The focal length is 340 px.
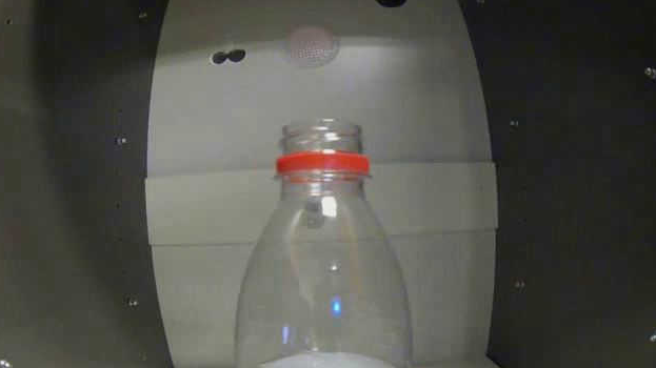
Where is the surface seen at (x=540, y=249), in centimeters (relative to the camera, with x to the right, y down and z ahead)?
(17.4, 5.5, 23.0)

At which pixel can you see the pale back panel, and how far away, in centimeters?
(324, 81), 32.3 centimeters

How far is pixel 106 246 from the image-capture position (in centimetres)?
22.9

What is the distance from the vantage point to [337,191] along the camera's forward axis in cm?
10.4

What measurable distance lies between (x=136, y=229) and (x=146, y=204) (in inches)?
1.35

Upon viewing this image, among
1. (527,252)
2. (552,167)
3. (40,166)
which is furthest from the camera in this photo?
(527,252)

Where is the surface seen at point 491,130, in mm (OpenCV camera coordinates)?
(166, -66, 313)

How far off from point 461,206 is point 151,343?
34.3 centimetres

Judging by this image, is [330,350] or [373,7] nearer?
[330,350]

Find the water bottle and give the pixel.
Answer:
(324, 333)

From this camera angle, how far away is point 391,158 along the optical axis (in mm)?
316

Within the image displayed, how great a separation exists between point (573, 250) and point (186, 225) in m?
0.329

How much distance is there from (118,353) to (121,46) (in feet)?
1.037

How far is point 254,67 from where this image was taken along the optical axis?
32.4 cm

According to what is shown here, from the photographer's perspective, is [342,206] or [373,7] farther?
[373,7]

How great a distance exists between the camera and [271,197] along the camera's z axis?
11.94 inches

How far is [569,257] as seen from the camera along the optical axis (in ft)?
0.625

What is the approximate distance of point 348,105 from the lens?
1.053 feet

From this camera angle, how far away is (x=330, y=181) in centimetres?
10.5
